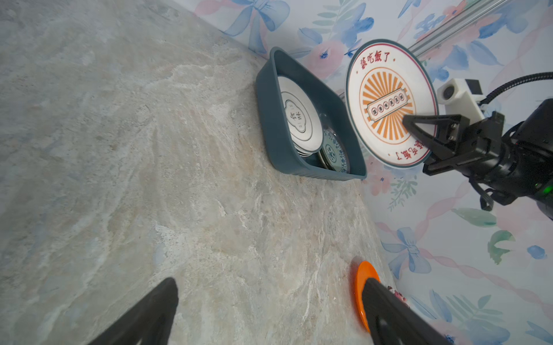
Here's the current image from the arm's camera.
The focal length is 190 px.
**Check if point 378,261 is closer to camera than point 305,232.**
No.

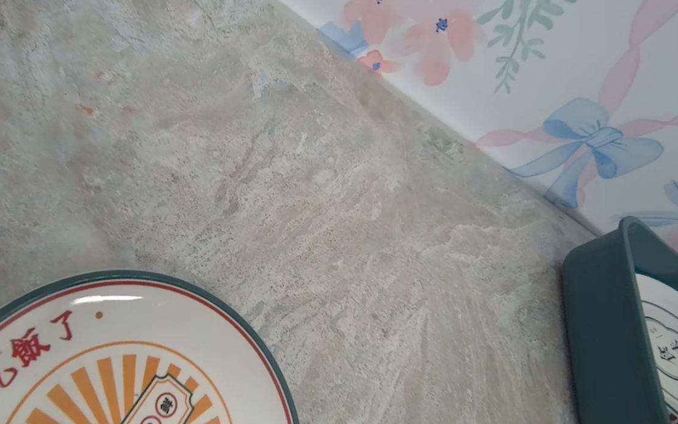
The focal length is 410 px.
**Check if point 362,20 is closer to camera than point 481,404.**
No.

